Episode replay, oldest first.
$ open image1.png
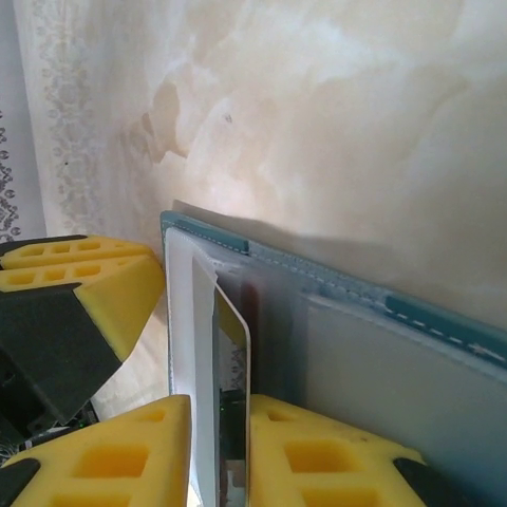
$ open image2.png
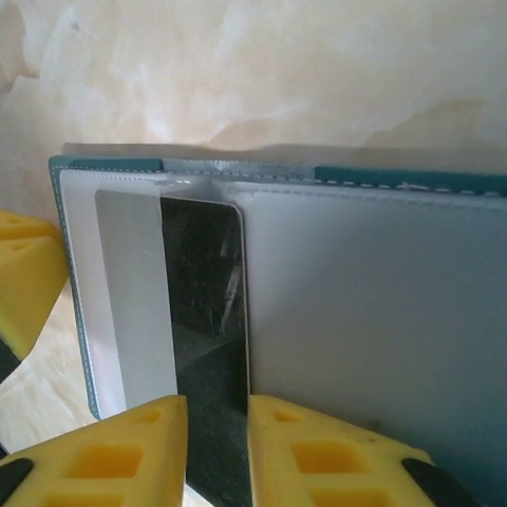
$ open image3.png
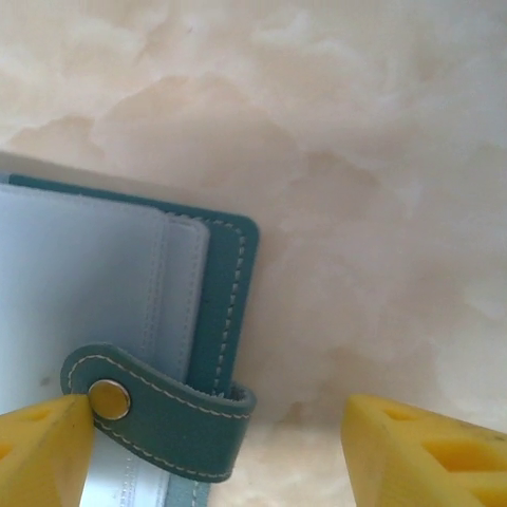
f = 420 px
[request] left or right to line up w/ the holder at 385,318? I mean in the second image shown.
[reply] right
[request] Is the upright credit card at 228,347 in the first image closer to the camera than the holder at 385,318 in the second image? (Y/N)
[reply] N
